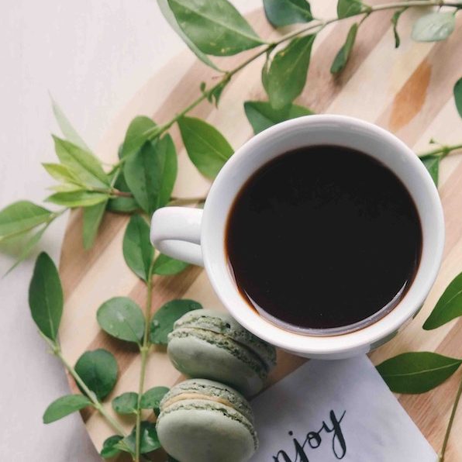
**How far is it from the black coffee seen at 323,237 over to the spot at 50,84?**
174 millimetres

**What distance separates the spot at 50,84 from the camera?**
It's 528 millimetres away.

**How far do you reckon the white ceramic mug seen at 239,168 is from the green macaron seen at 220,350?**
About 75 millimetres, straight-line.

